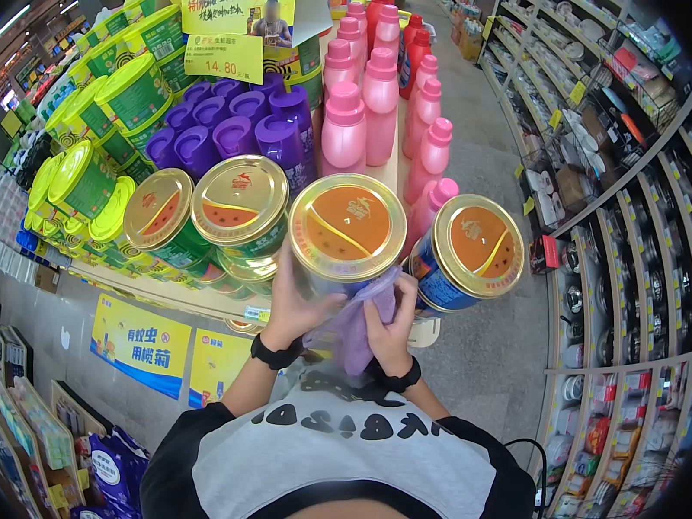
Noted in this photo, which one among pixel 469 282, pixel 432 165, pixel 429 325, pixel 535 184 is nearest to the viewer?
pixel 469 282

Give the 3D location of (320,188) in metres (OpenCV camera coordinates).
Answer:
(-0.031, -0.088, 0.321)

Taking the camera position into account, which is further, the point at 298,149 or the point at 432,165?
the point at 432,165

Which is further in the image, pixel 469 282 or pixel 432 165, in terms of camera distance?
pixel 432 165

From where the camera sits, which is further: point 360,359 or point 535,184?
point 535,184

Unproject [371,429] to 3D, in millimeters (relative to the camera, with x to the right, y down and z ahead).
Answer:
(30, 181, 240)

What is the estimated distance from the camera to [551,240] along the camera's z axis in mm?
1457

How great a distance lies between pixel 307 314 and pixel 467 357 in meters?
1.388

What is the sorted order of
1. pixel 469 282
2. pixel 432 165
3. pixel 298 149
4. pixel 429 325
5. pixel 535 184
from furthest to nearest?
pixel 535 184 > pixel 429 325 > pixel 432 165 > pixel 298 149 > pixel 469 282

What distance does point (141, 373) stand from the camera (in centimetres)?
123.0

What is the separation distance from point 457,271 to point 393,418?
0.184 metres

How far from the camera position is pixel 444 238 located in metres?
0.305

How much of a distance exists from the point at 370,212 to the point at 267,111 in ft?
0.787

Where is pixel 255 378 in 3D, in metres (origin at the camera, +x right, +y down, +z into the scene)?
(-0.125, 0.169, 0.333)

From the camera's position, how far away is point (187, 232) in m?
0.380

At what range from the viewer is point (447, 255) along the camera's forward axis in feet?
0.978

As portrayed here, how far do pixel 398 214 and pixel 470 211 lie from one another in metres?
0.101

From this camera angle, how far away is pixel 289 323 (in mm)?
340

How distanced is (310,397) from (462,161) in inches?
79.91

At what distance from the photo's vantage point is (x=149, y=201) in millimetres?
321

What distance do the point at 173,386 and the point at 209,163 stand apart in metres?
1.529

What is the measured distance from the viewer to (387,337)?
0.335 meters

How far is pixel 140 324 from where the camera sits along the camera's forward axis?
52.69 inches
